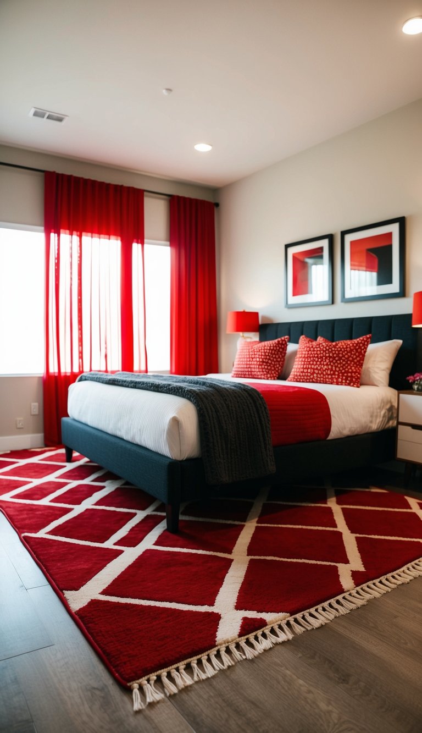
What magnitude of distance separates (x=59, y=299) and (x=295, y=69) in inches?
112

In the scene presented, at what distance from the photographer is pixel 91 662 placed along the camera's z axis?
4.98 feet

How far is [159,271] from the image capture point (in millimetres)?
5656

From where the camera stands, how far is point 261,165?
16.9 ft

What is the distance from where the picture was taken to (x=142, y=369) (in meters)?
5.33

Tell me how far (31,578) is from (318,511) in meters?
1.60

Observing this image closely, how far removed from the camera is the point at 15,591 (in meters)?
1.95

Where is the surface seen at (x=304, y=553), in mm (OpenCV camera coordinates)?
(430, 858, 2303)

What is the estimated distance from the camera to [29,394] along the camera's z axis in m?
4.78

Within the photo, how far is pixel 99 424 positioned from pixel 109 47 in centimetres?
236

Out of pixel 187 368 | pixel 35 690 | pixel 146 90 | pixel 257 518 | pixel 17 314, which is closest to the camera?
pixel 35 690

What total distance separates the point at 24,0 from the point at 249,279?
3.34 m

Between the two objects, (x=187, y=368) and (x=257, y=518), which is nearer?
(x=257, y=518)

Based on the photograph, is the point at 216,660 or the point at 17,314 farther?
the point at 17,314

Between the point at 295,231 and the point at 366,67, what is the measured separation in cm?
175

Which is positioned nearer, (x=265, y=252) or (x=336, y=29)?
(x=336, y=29)

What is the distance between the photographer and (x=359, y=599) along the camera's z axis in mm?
1893

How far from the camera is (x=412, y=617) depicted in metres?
1.78

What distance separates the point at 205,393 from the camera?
2670 mm

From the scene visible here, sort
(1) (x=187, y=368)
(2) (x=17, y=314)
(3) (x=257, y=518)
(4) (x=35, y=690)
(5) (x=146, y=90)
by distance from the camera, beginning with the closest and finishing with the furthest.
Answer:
(4) (x=35, y=690), (3) (x=257, y=518), (5) (x=146, y=90), (2) (x=17, y=314), (1) (x=187, y=368)

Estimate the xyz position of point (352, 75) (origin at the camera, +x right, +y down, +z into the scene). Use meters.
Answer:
(0.95, -1.97, 3.38)

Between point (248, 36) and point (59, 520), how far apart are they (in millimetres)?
2989

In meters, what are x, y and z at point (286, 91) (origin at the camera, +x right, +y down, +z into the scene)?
(0.54, -1.98, 3.61)
